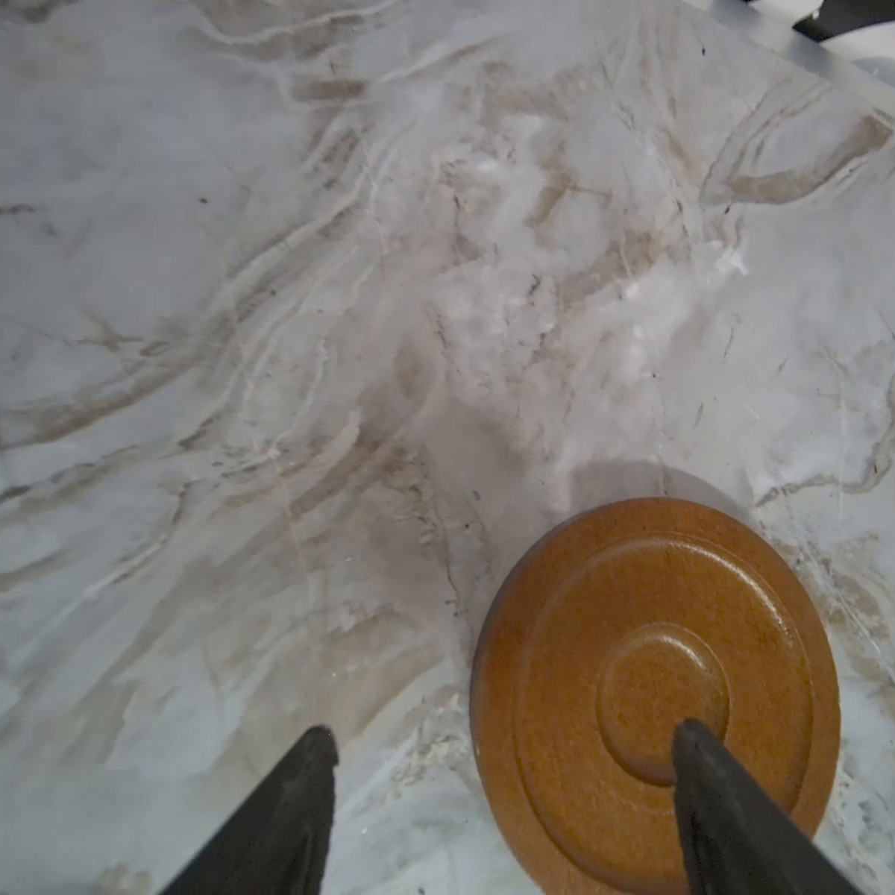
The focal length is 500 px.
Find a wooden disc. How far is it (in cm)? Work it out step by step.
Location: (608, 620)
Opposite edges: (470, 696), (838, 696)
Span in pixels = 838 - 470 = 368 px
Actual span ≈ 11.0 cm
Distance from the camera = focal length · actual span / span in pixels = 500 · 11.0 / 368 = 14.9 cm
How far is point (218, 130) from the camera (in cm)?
15.2
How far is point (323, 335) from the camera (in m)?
0.148
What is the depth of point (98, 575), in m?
0.129
